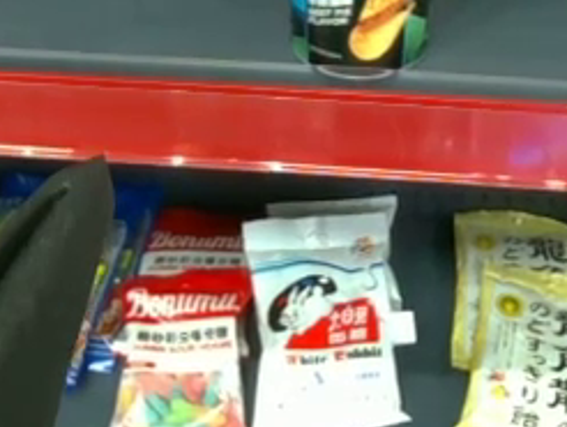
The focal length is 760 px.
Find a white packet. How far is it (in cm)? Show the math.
Pixel: (314, 257)
Endpoints: (261, 333), (385, 325)
Size in the image = sqrt((385 - 261)^2 + (333 - 325)^2) = 124 px
Real size ≈ 11.6 cm
Depth = focal length * real size / size in the image = 760 * 11.6 / 124 = 71.1 cm
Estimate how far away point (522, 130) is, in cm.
35.0
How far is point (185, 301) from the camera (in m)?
0.722
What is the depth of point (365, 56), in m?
0.340
